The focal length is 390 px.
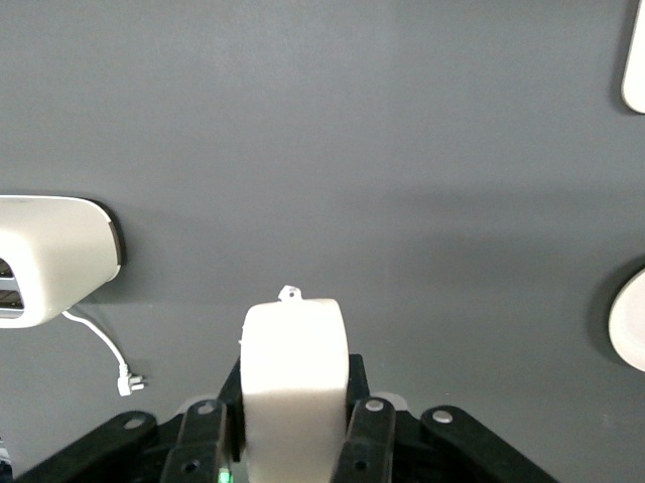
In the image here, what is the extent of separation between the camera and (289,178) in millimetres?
534

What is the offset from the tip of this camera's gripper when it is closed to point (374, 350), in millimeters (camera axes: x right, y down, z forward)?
(88, 105, 456)

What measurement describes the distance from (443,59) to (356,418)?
462 mm

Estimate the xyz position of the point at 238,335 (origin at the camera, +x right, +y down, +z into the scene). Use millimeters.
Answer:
(-142, 147, 637)

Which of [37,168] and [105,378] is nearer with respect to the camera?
[37,168]

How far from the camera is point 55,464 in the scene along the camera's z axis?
9.5 centimetres

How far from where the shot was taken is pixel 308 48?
0.474m

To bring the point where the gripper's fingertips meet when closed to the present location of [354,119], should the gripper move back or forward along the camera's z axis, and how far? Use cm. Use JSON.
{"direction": "forward", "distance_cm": 33.4}

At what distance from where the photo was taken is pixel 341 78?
1.582 ft

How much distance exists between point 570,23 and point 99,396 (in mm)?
923

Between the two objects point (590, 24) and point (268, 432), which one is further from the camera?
point (590, 24)

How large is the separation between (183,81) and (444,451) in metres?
0.528

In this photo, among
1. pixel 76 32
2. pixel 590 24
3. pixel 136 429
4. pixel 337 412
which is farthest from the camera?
pixel 76 32

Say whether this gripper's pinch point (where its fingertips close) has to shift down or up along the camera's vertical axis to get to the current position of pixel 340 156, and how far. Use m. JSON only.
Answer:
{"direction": "up", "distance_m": 0.180}

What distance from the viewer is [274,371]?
0.445ft

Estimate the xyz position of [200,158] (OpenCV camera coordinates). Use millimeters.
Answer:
(-173, -121, 538)

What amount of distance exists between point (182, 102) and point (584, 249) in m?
0.574

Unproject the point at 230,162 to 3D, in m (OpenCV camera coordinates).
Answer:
(-0.131, -0.114, 0.535)

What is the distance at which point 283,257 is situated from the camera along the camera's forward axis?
1.897 feet

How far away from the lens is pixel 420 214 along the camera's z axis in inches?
21.02

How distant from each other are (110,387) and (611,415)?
0.855 metres

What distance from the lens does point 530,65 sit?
0.456 meters

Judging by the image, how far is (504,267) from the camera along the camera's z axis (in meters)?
0.549

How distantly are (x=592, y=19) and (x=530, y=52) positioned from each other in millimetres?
68

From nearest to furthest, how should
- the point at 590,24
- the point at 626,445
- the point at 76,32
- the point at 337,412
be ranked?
the point at 337,412 < the point at 590,24 < the point at 76,32 < the point at 626,445

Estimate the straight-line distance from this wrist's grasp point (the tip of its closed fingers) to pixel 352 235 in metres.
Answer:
0.401
